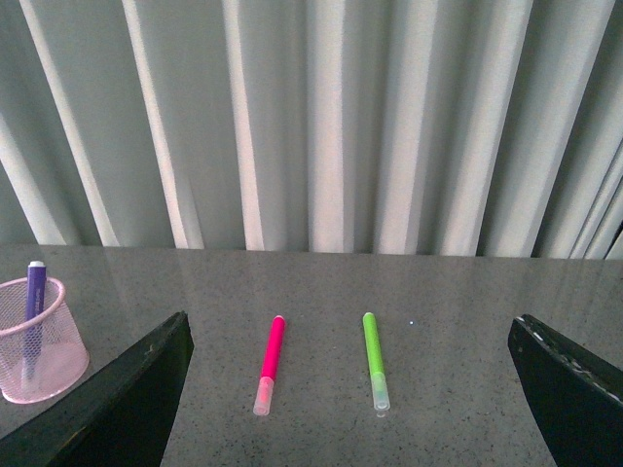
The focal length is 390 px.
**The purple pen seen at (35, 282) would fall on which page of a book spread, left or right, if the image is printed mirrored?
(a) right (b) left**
a

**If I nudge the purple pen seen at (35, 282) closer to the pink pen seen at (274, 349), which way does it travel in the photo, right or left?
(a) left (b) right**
b

